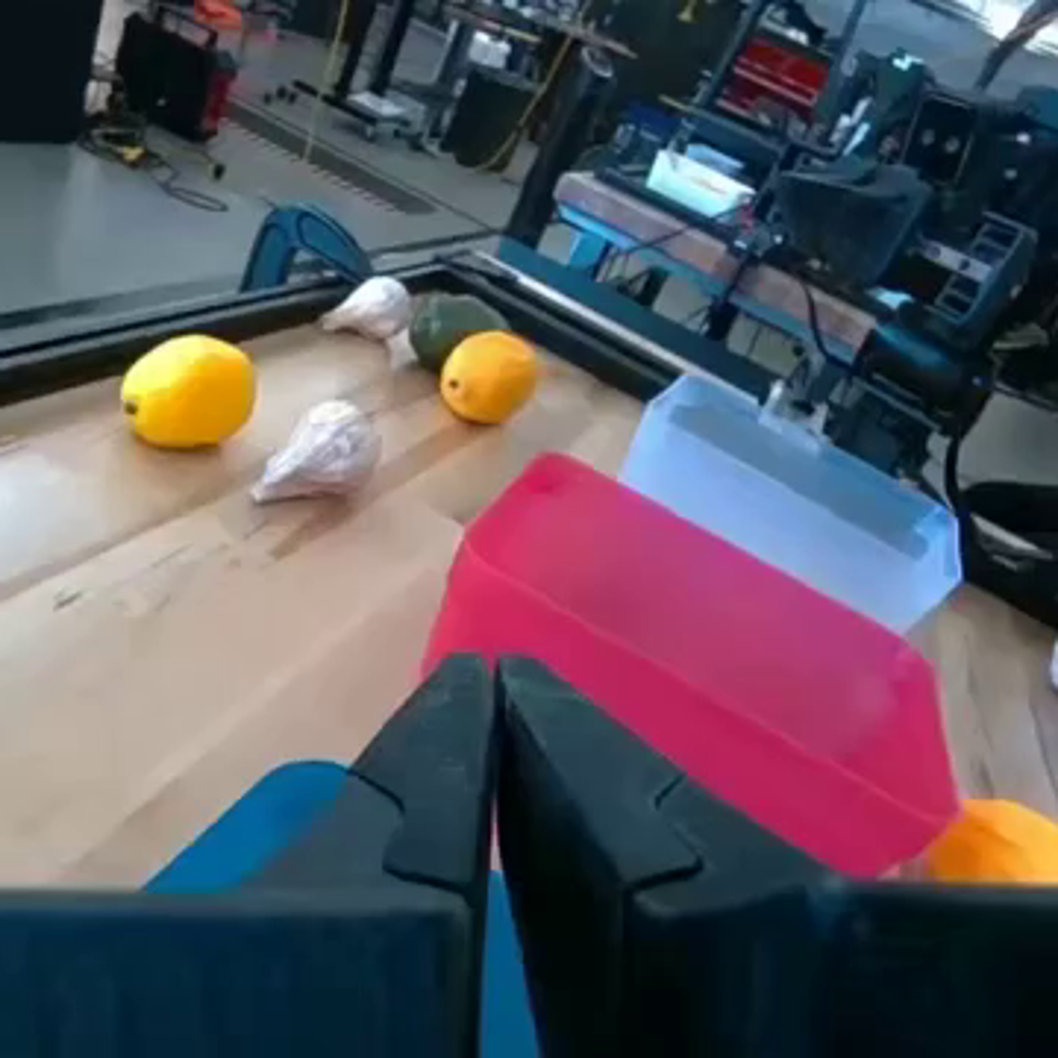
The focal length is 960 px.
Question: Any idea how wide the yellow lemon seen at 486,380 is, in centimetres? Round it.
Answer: 6

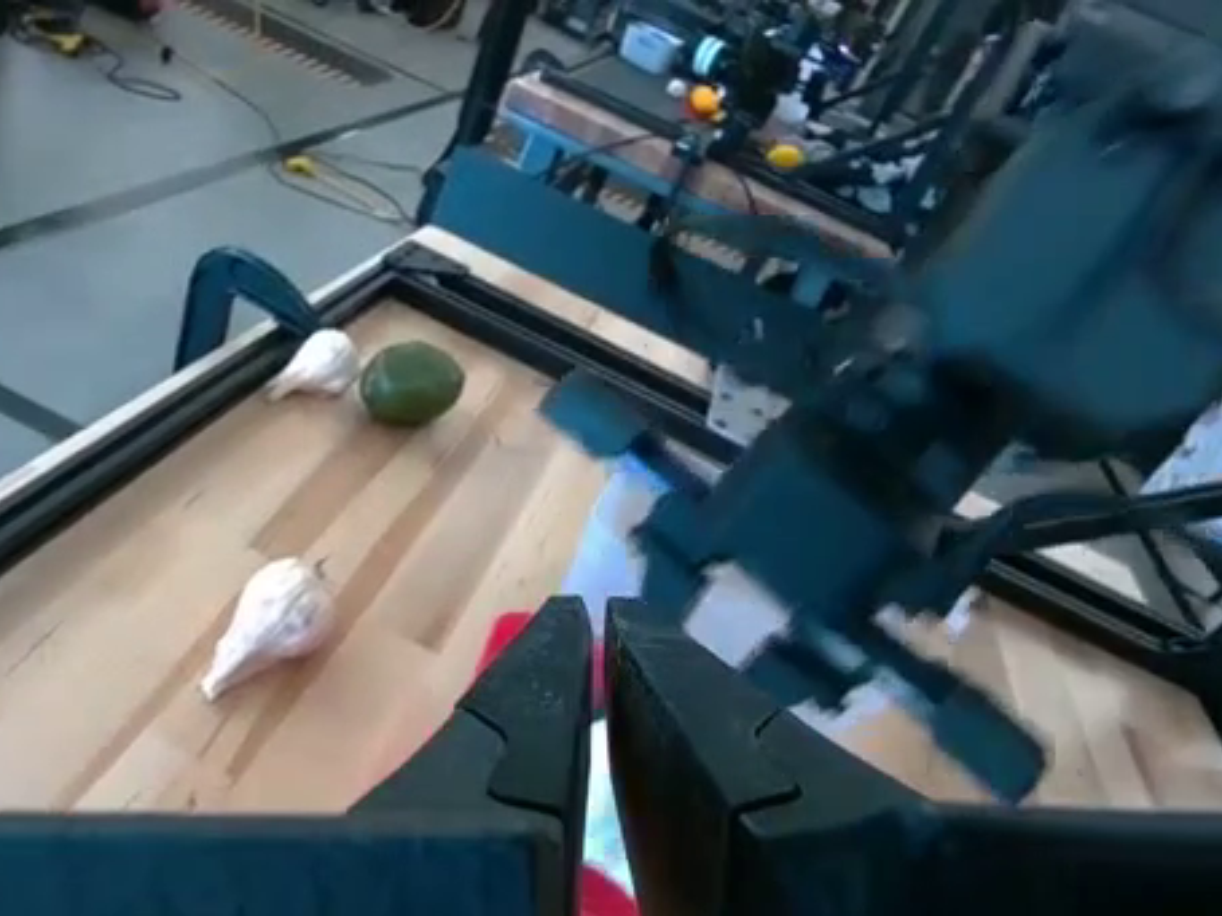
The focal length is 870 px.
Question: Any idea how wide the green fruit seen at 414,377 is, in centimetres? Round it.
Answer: 7

